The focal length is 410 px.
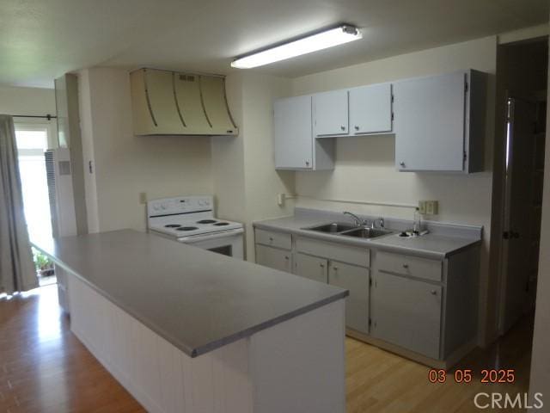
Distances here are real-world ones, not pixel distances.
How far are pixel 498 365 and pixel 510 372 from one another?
100mm

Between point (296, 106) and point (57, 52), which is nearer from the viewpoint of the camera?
point (57, 52)

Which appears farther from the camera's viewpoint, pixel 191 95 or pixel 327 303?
pixel 191 95

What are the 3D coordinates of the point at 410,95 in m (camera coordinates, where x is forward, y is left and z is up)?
(3.09, -1.02, 0.84)

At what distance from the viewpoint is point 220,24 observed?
250cm

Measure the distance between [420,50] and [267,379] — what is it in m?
2.81

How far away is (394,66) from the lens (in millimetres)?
3492

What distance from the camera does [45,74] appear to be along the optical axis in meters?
3.84

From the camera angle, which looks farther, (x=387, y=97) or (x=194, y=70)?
(x=194, y=70)

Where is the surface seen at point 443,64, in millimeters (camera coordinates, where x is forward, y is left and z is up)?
(3195, -1317, 1109)

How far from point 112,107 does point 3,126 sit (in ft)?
5.56

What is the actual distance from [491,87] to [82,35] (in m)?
2.86

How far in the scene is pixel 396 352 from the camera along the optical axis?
10.3 feet

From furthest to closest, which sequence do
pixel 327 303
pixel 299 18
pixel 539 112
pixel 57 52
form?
pixel 539 112
pixel 57 52
pixel 299 18
pixel 327 303

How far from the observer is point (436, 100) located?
295 cm

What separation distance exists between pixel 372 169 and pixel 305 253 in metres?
1.00

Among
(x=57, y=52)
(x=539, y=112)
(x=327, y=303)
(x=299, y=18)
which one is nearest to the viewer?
(x=327, y=303)

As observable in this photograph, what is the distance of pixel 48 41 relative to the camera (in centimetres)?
277

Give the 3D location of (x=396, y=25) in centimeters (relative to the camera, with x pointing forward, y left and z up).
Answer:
(262, -78, 116)

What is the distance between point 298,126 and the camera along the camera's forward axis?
397 centimetres

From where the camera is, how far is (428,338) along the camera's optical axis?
9.52ft

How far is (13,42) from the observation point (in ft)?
9.04

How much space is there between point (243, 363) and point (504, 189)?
256 centimetres
